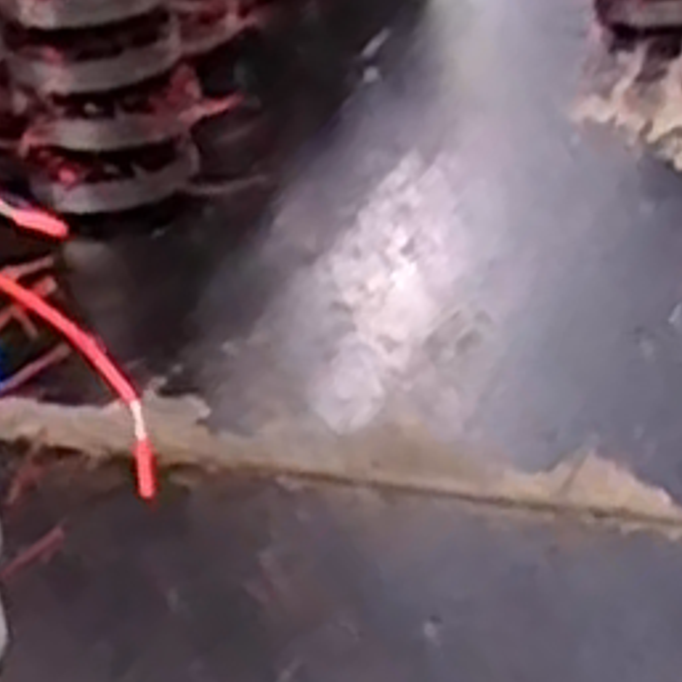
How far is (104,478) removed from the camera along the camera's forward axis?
671mm

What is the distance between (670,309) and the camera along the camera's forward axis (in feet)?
2.44

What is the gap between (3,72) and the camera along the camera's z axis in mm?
877

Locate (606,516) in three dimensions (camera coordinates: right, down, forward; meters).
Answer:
(0.098, 0.064, 0.626)

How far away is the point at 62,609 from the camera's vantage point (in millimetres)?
611

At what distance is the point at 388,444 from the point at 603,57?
40.5cm

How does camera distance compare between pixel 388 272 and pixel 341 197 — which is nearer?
pixel 388 272

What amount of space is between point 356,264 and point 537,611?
28.4 centimetres

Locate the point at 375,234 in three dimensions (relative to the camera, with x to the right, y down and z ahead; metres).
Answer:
(0.017, -0.052, 0.853)

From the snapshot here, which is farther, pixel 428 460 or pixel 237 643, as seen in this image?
pixel 428 460

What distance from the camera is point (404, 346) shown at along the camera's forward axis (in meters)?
0.75

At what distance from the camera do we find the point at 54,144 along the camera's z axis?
2.890 feet

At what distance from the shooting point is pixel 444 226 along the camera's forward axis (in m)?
0.84

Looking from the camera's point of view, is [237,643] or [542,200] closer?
[237,643]

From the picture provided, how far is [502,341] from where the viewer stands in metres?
0.74

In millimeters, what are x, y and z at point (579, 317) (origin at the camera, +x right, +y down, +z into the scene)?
(104, -10, 748)

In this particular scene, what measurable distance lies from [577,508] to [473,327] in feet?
0.47

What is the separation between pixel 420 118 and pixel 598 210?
0.18 m

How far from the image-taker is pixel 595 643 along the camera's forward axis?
1.866 feet

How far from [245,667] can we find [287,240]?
328mm

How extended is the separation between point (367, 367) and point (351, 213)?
0.516 ft

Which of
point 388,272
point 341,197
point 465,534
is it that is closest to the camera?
point 465,534

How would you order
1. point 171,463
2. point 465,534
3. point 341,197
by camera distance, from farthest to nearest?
point 341,197
point 171,463
point 465,534
